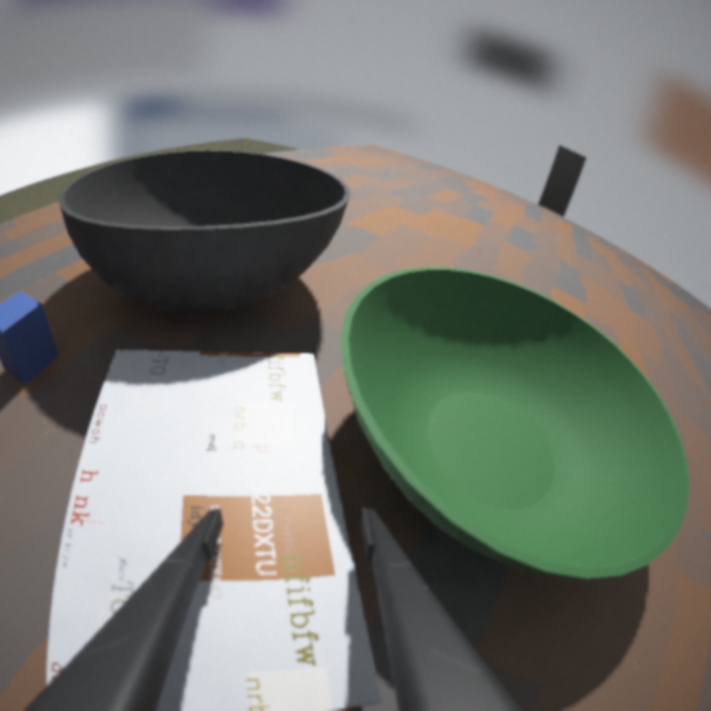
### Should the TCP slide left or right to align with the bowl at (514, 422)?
right

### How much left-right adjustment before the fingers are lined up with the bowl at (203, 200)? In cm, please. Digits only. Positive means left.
8.7

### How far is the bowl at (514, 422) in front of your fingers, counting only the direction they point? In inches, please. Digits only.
3.3

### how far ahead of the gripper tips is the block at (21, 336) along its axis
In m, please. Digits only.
0.055

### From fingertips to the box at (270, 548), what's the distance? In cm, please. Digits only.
1.4

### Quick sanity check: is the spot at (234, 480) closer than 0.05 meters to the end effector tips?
yes

